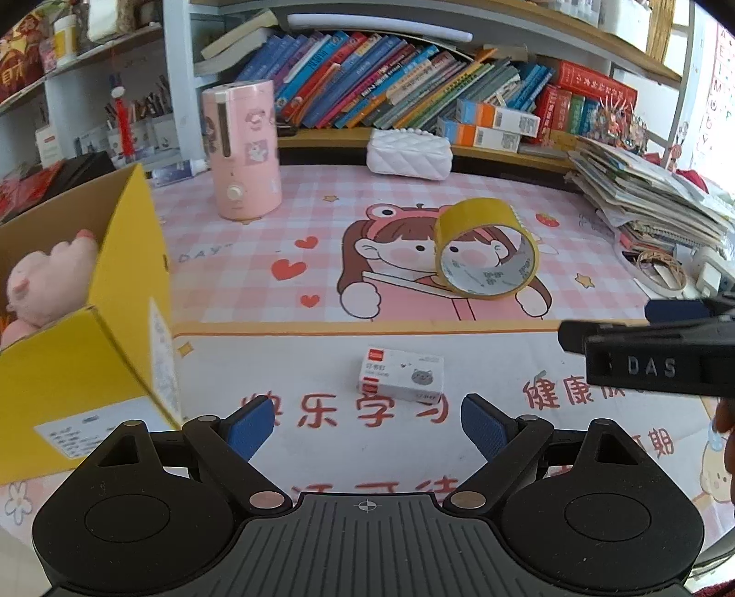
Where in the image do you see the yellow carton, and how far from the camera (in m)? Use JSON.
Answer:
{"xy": [129, 294], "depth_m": 0.158}

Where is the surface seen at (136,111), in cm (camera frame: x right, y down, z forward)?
(-53.3, -46.9, 54.1)

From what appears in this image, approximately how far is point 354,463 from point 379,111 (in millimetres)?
576

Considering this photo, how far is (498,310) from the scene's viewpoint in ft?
0.937

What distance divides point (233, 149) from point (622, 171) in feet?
1.616

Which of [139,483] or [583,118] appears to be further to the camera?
[583,118]

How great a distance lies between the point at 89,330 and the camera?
11.1 cm

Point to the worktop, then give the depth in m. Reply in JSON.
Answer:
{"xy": [257, 276], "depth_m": 0.304}

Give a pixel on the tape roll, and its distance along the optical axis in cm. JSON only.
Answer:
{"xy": [487, 250], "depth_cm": 35.3}

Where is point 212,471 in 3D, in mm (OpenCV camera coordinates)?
(-36, 36, 67)

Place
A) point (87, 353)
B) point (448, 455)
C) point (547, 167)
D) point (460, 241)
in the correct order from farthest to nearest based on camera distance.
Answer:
point (547, 167) → point (460, 241) → point (448, 455) → point (87, 353)

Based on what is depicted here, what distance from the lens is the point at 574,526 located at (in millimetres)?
46

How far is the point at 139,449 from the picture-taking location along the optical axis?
0.070 metres

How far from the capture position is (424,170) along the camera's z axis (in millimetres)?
455

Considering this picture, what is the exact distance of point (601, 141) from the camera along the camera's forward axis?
0.491 metres

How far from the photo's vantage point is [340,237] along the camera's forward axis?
0.355 metres

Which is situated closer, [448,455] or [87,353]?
[87,353]

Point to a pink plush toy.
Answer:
(51, 280)

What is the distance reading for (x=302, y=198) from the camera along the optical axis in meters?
0.422

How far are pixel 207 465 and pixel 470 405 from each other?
0.097 m

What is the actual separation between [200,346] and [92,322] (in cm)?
13.4

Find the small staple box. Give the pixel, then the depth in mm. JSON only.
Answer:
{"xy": [401, 374], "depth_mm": 216}
